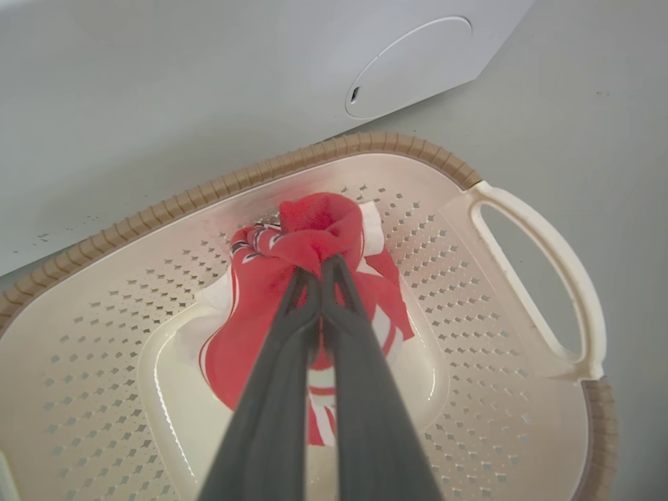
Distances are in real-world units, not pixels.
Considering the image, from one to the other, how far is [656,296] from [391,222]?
296mm

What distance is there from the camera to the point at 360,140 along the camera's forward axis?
19.6 cm

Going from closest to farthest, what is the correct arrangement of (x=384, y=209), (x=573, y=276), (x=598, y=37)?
(x=573, y=276)
(x=384, y=209)
(x=598, y=37)

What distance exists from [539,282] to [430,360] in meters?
0.13

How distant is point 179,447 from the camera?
28.5 centimetres

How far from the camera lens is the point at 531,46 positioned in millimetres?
378

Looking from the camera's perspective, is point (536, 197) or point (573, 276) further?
point (536, 197)

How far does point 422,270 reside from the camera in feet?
0.94

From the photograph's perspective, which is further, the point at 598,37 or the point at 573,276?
the point at 598,37

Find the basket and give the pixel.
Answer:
(94, 239)

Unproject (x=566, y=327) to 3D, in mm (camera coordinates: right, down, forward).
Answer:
(217, 72, 322)

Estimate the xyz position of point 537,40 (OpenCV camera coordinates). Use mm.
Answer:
(231, -239, 380)

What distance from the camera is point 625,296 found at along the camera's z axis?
1.117ft

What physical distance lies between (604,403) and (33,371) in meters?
0.31

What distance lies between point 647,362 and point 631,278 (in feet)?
0.27

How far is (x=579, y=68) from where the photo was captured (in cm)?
37.7

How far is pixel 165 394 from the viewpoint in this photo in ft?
0.96

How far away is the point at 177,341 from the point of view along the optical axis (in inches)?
11.82
